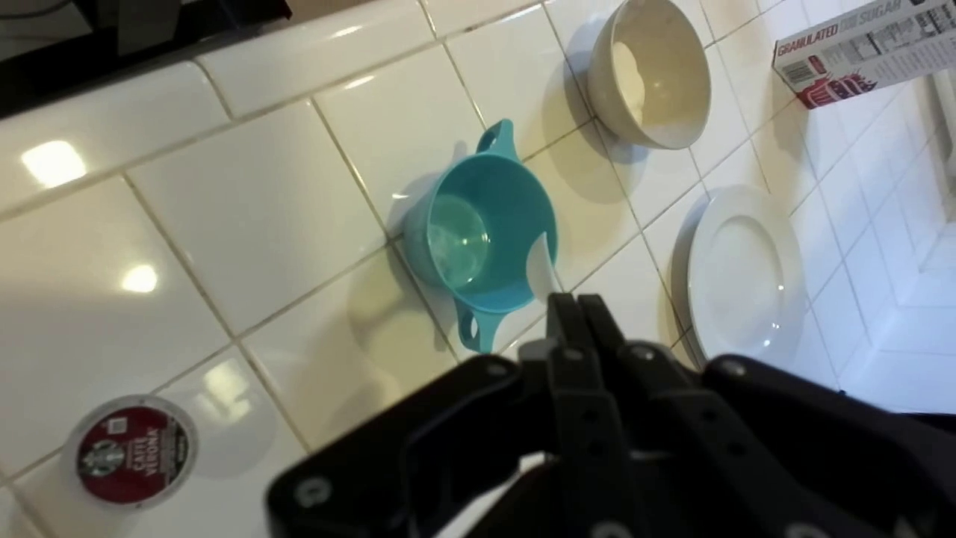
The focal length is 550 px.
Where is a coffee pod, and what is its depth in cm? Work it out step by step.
Pixel: (133, 452)
Endpoints: (92, 411), (175, 490)
Size in the image = √((175 - 92)² + (490 - 411)²) = 115 px
Real size ≈ 4.8 cm
Distance from the camera = focal length · real size / size in the image = 550 · 4.8 / 115 = 23.0 cm
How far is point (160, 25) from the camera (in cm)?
87.6
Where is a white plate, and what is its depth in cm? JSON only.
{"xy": [747, 277], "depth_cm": 57.5}
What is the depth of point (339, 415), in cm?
33.2
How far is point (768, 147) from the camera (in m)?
0.634
